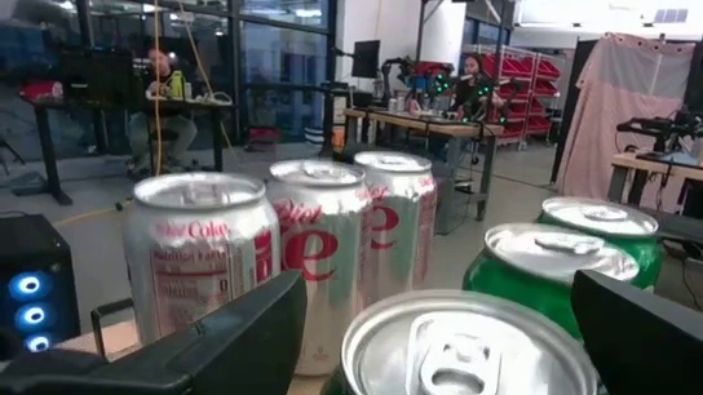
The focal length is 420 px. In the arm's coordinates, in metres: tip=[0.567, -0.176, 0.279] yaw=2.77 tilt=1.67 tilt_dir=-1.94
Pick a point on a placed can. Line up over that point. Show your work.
Placed can: pixel (463, 380)
Going straight down, the gripper lands at: (449, 306)
Offset right in the image ≈ 0.001 m
Offset up in the image ≈ -0.025 m
Image right, in the arm's axes = (cos(yaw), sin(yaw)) = (cos(2.77), sin(2.77)) = (-0.932, 0.363)
Image up, in the arm's axes = (-sin(yaw), cos(yaw)) = (-0.363, -0.932)
Move = offset right · image right + offset up · image up = 0.001 · (-0.932, 0.363) + (-0.025) · (-0.363, -0.932) = (0.008, 0.024) m
New position = tip + move = (0.567, -0.176) + (0.008, 0.024) = (0.575, -0.152) m
Length of the move = √(0.008² + 0.024²) = 0.025 m
Lined up before moving (within 0.02 m)? 0.025 ≥ 0.02, so no
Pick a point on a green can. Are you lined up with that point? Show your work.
Green can: pixel (610, 221)
Going straight down, the gripper lands at: (449, 306)
Offset right in the image ≈ 0.085 m
Offset up in the image ≈ 0.090 m
Image right, in the arm's axes = (cos(yaw), sin(yaw)) = (cos(2.77), sin(2.77)) = (-0.932, 0.363)
Image up, in the arm's axes = (-sin(yaw), cos(yaw)) = (-0.363, -0.932)
Move = offset right · image right + offset up · image up = 0.085 · (-0.932, 0.363) + 0.090 · (-0.363, -0.932) = (-0.112, -0.053) m
New position = tip + move = (0.567, -0.176) + (-0.112, -0.053) = (0.455, -0.229) m
Length of the move = √((-0.112)² + (-0.053)²) = 0.124 m
Lined up (within 0.02 m)? 0.124 ≥ 0.02, so no
